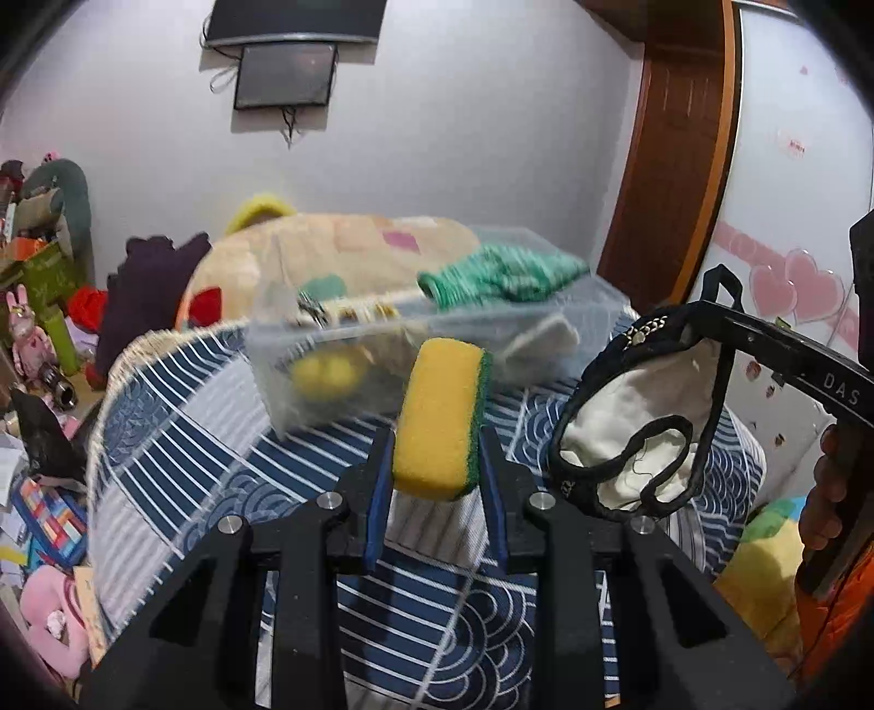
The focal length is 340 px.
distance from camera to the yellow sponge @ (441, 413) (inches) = 5
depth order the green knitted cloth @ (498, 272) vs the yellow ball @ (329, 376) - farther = green knitted cloth
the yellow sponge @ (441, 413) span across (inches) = 1
